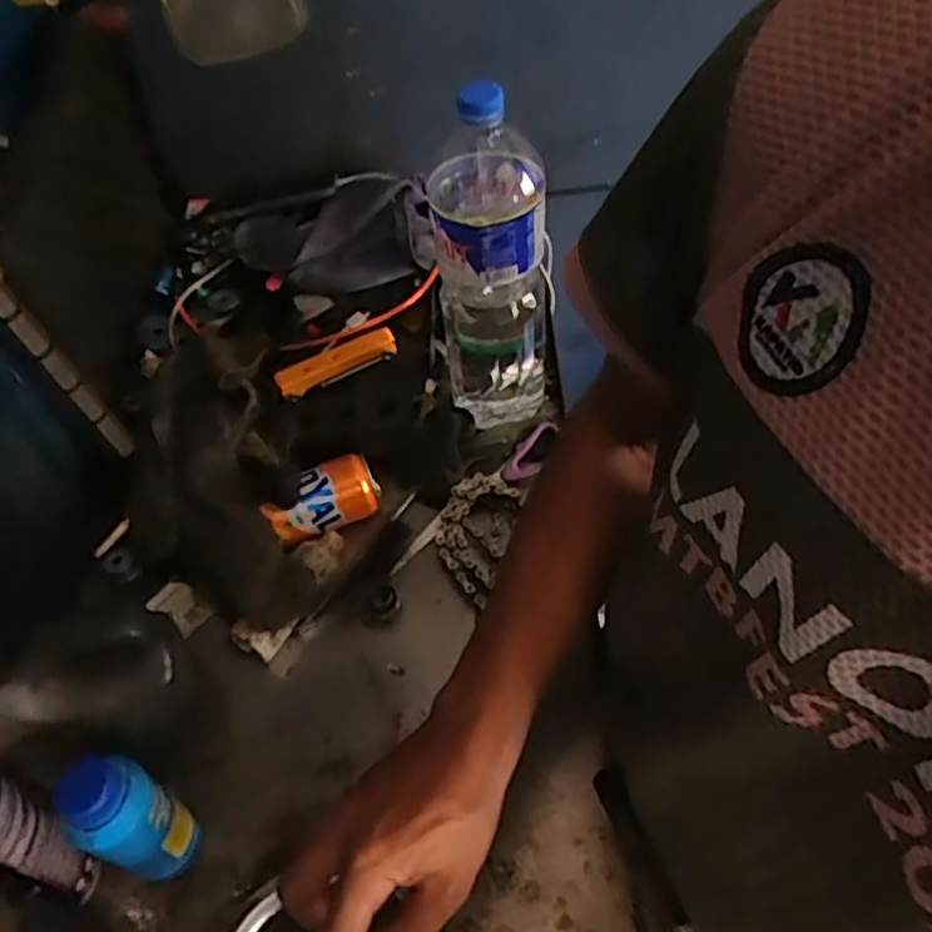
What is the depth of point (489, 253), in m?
0.583
